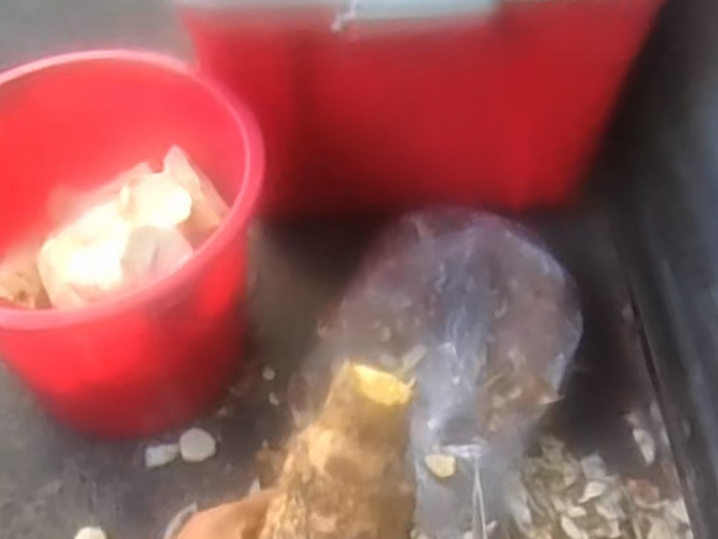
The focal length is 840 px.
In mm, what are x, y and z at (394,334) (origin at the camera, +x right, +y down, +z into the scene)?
(34, 63, 814)

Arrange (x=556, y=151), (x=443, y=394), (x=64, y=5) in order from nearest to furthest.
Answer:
1. (x=443, y=394)
2. (x=556, y=151)
3. (x=64, y=5)

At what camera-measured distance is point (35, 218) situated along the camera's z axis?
33.79 inches

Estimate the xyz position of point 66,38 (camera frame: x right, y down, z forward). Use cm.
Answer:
(-47.5, -37.4, 132.6)

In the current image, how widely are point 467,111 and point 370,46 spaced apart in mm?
119

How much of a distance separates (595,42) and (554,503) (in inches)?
16.39

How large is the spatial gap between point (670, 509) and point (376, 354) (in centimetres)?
30.6

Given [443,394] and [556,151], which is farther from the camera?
[556,151]

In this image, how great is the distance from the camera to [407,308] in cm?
82.2

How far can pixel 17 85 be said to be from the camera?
2.530ft

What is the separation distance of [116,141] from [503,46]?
40.6 cm

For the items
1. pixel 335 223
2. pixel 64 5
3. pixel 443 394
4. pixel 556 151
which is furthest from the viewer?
pixel 64 5

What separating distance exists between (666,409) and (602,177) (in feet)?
0.96

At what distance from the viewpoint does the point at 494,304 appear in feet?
2.86

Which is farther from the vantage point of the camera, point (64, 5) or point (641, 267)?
point (64, 5)

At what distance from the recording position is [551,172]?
34.98 inches

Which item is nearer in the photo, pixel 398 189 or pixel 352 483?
pixel 352 483

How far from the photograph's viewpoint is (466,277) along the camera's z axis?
32.62 inches

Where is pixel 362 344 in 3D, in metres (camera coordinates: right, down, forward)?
(0.003, 0.073, 0.817)

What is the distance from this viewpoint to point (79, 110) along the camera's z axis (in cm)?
82.3

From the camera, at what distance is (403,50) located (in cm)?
80.4

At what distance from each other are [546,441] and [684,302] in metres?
0.22

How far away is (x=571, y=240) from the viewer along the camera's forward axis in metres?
0.99
